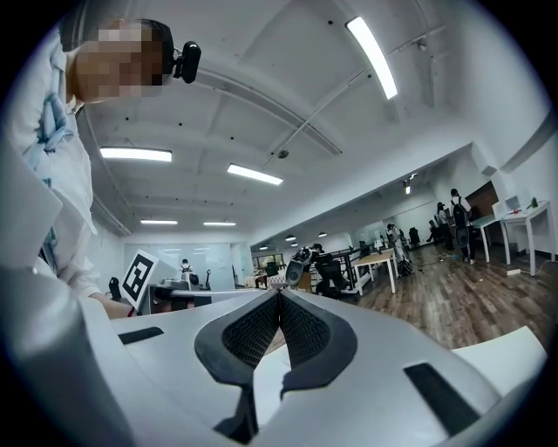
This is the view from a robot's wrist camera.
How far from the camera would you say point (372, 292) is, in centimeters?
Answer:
237.3
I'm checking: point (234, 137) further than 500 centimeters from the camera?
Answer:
No
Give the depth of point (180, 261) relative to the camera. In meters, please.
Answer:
4.433
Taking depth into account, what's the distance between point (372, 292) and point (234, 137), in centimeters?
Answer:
453.4
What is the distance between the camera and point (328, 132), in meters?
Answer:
2.385
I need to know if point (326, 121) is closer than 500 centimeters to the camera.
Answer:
Yes
